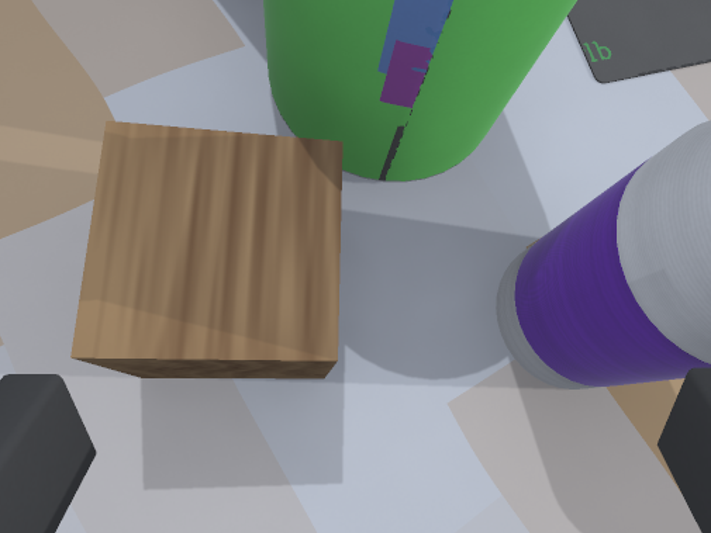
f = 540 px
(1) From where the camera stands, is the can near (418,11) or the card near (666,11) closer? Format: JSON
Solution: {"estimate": "can"}
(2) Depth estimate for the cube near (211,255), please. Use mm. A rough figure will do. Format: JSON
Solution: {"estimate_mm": 109}
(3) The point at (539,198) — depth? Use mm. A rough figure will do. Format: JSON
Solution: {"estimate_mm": 175}
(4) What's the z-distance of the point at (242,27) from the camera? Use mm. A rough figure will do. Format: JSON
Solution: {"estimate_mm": 179}
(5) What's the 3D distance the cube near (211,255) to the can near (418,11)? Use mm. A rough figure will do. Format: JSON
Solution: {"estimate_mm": 60}
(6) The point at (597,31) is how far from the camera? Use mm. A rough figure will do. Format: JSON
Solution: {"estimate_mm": 195}
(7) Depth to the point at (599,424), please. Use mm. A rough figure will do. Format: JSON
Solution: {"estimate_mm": 157}
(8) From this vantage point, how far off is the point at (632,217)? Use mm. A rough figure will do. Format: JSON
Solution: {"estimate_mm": 96}
